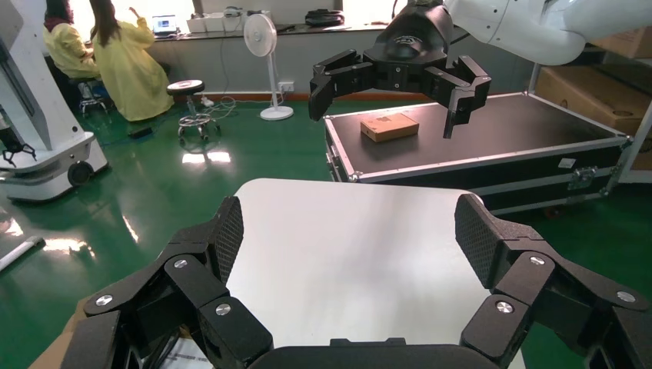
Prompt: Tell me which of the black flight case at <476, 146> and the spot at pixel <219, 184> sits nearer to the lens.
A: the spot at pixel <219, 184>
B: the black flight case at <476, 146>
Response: B

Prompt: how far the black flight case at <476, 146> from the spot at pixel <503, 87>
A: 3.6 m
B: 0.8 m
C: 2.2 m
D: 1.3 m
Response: C

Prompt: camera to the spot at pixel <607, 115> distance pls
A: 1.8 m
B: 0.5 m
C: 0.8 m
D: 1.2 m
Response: A

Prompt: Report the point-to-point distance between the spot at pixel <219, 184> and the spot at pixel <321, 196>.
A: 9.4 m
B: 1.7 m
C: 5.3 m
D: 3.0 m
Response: B

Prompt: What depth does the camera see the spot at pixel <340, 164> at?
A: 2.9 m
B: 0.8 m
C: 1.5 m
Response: C

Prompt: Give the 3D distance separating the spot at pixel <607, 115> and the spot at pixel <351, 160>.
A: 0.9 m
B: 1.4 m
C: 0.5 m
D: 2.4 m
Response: B

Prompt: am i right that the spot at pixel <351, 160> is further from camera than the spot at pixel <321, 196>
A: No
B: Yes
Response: B

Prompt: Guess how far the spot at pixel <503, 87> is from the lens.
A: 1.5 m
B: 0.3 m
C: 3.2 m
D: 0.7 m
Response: C

